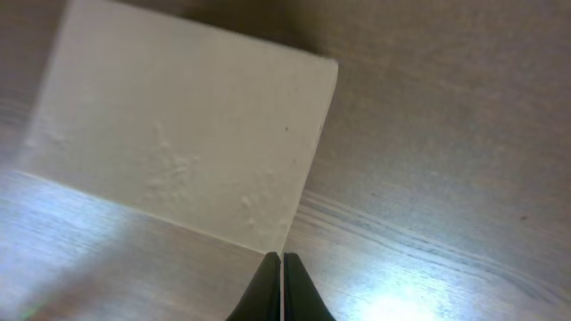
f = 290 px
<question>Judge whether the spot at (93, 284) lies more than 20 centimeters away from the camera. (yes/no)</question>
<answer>Yes</answer>
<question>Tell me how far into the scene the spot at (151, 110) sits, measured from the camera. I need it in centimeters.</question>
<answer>21.1</answer>
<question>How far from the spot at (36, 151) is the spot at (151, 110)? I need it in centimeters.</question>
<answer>8.6</answer>
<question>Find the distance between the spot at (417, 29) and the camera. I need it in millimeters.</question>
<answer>271</answer>
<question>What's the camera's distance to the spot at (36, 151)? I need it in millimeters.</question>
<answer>204</answer>
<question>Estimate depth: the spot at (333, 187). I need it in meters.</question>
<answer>0.311</answer>
